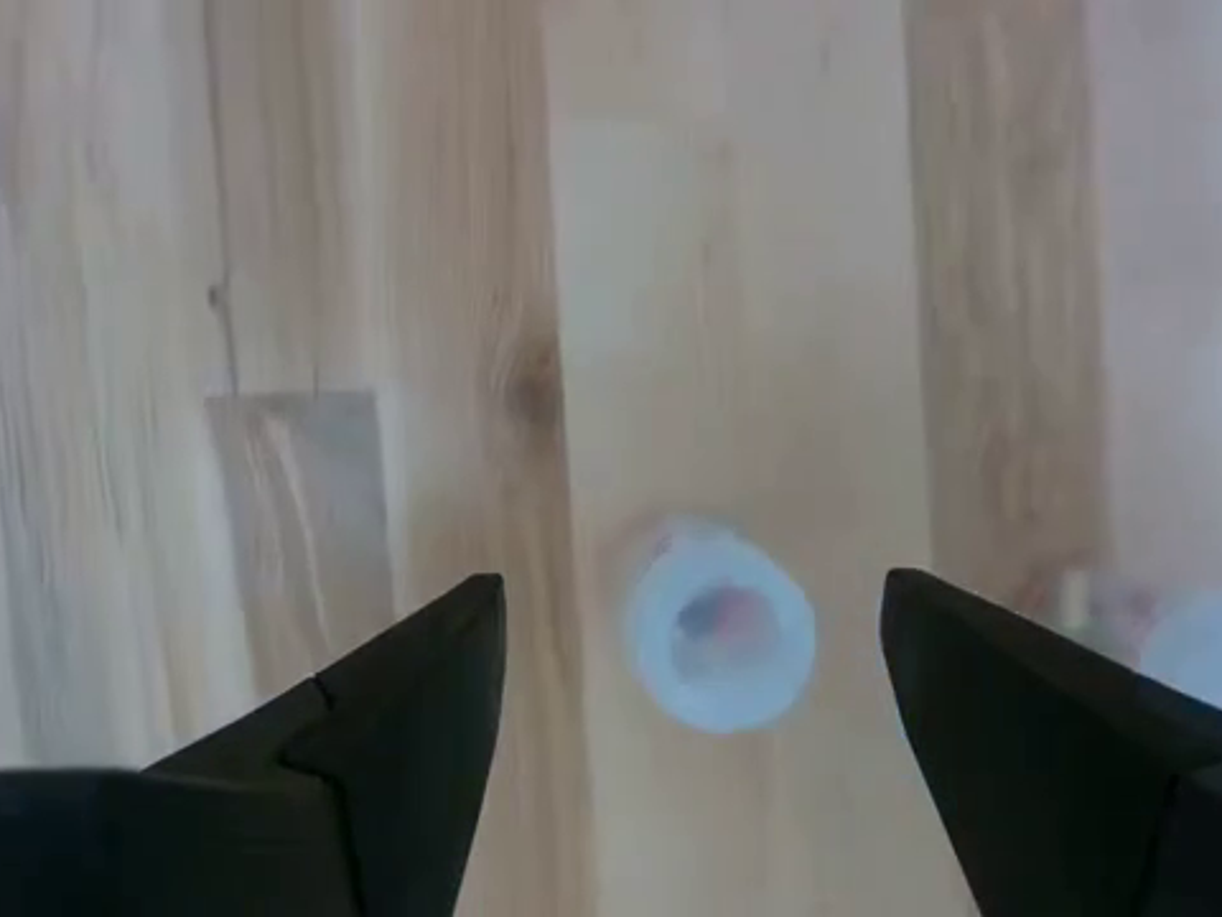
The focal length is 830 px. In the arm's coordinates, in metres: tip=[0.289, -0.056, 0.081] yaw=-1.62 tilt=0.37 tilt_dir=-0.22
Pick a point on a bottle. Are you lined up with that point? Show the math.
Bottle: pixel (719, 625)
Going straight down, the gripper lands at: (638, 553)
Error right in the picture ≈ 0.020 m
Error up in the picture ≈ -0.018 m
Picture right, in the arm's axes = (cos(yaw), sin(yaw)) = (cos(-1.62), sin(-1.62)) = (-0.049, -0.999)
Picture up, in the arm's axes = (-sin(yaw), cos(yaw)) = (0.999, -0.049)
Move = error right * picture right + error up * picture up = 0.020 * (-0.049, -0.999) + (-0.018) * (0.999, -0.049) = (-0.019, -0.019) m
New position = tip + move = (0.289, -0.056) + (-0.019, -0.019) = (0.270, -0.075) m
Distance to move = sqrt((-0.019)^2 + (-0.019)^2) = 0.027 m
Lined up (within 0.02 m)? 0.027 >= 0.02, so no
